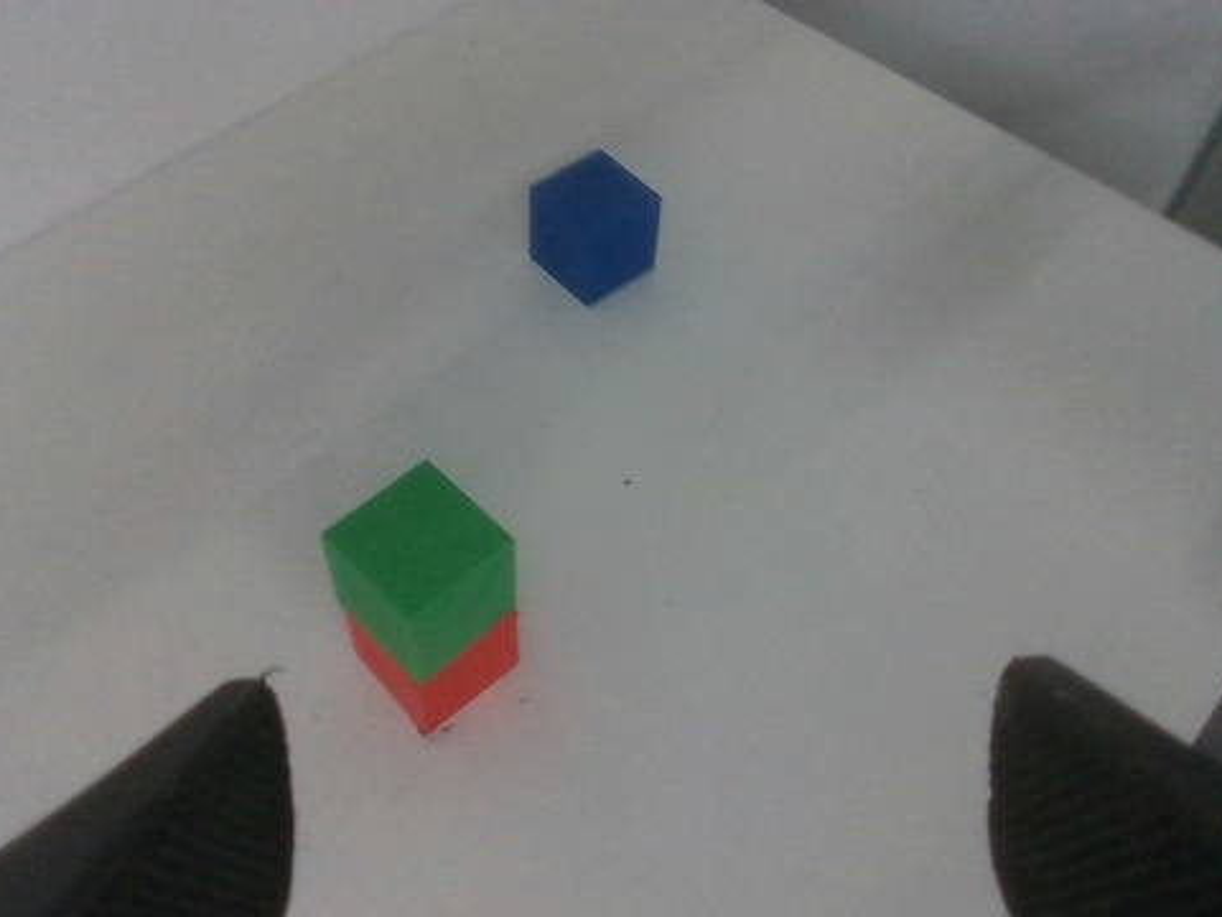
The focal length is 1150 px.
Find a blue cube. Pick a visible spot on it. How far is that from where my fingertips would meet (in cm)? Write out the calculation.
Where the fingertips would meet: at (648, 741), depth ≈ 11.9 cm
Blue cube: at (591, 205), depth ≈ 58.9 cm
Ahead = object depth − fingertip depth = 58.9 − 11.9 = 47.0 cm
Right of the fingertips ≈ -1.4 cm
Down from the fingertips ≈ -16.1 cm
Distance = √(ahead² + right² + down²) = √(47.0² + (-1.4)² + (-16.1)²) = 49.7 cm
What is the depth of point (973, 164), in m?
0.69
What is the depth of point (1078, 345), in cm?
61.2
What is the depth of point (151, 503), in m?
0.54
